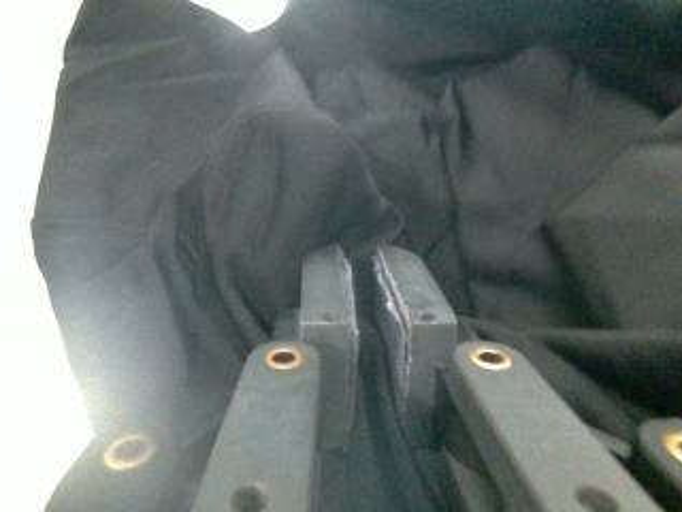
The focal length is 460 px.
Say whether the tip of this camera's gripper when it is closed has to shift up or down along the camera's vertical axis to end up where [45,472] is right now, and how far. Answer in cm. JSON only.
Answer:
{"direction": "down", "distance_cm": 4.4}

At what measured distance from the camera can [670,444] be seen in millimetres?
56

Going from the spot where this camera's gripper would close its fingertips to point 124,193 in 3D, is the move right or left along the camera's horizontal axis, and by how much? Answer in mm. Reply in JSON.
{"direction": "left", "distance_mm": 74}

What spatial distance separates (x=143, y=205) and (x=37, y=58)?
13.6 cm

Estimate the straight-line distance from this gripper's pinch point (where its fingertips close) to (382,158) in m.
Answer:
0.04

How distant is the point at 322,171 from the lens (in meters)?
0.10

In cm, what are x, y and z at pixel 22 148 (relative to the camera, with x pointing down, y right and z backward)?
(-4.4, -13.1, -18.3)

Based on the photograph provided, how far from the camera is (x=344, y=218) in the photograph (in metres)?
0.11

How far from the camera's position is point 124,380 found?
10.3 cm

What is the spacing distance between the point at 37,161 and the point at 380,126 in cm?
13.8

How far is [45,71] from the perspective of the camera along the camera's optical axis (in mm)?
209

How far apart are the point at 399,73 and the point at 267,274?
10.6 centimetres

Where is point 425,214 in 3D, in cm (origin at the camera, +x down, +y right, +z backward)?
(-1.1, 2.3, -12.9)

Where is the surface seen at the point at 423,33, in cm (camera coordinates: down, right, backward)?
(-8.1, 2.9, -16.9)

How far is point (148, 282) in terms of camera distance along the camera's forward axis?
0.396 feet

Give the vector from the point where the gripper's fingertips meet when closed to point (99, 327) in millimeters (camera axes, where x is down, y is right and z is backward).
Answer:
(12, -65, -3)

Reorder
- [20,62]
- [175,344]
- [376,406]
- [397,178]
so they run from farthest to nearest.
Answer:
[20,62] > [397,178] > [175,344] > [376,406]

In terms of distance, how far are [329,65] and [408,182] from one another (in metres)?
0.07

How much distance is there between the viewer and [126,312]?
4.57 inches

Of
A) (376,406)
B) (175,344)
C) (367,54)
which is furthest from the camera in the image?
(367,54)

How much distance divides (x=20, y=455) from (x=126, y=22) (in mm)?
160

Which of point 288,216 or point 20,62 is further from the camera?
point 20,62

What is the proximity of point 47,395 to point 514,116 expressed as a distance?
15.6 centimetres

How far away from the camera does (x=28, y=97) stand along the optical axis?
0.20 metres

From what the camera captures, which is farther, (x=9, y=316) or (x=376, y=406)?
(x=9, y=316)

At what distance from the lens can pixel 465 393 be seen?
6.3 centimetres

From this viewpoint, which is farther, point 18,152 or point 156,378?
point 18,152
